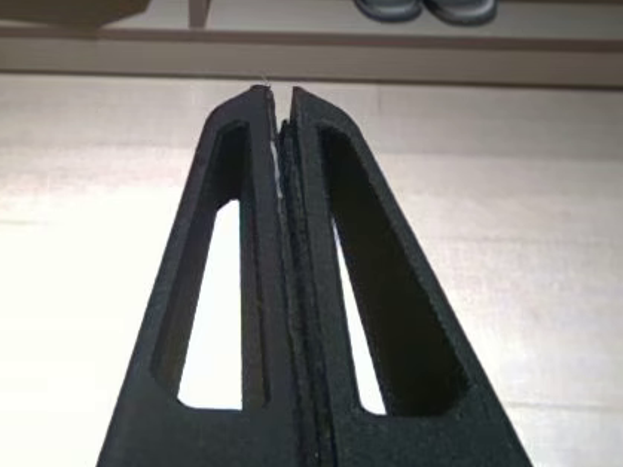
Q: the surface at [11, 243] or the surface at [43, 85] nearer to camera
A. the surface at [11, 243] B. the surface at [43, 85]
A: A
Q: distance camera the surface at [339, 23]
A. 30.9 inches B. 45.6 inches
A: B
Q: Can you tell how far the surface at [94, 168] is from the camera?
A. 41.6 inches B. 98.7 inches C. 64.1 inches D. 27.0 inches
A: A
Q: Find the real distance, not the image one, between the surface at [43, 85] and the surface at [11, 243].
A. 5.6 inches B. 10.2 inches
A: B
